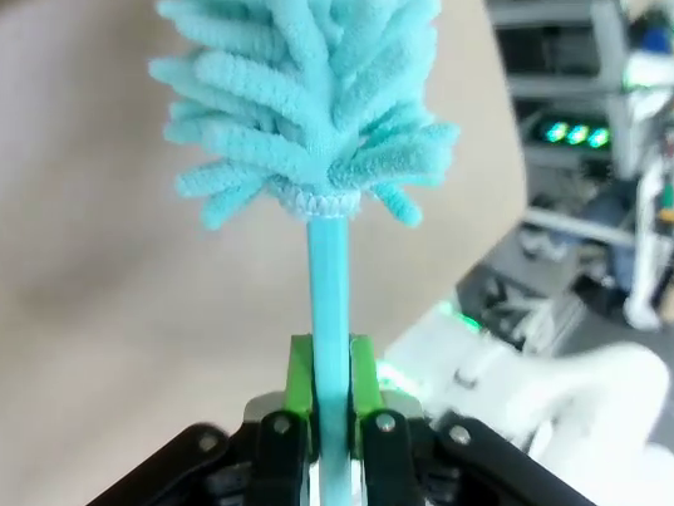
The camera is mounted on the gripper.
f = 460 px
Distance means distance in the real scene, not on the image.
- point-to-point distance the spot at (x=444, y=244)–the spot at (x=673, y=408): 2779mm
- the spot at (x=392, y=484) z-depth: 84mm
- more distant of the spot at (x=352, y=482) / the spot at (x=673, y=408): the spot at (x=673, y=408)
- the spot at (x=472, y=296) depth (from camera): 1871mm
